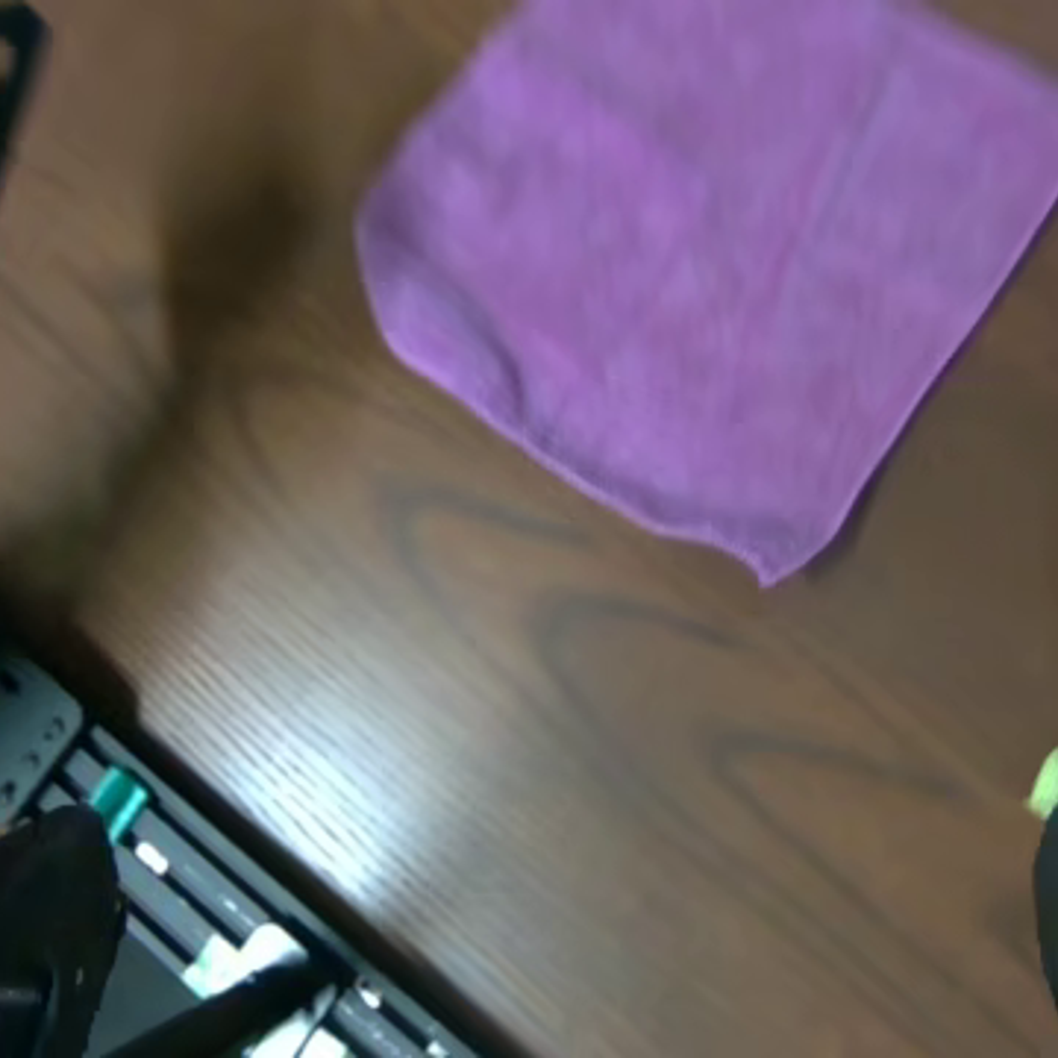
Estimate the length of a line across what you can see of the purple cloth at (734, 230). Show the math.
Physical span ≈ 29.8 cm
Edges: (474, 61), (942, 365)
Span in the image = sqrt((942 - 474)^2 + (365 - 61)^2) = 558 px
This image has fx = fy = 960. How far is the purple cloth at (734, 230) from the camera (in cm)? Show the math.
Distance = focal length * physical span / span in the image = 960 * 29.8 / 558 = 51.3 cm
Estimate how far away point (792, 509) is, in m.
0.44
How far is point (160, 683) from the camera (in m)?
0.47
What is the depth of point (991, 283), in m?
0.45
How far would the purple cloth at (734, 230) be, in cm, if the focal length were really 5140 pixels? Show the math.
Distance = focal length * physical span / span in the image = 5140 * 29.8 / 558 = 274.5 cm
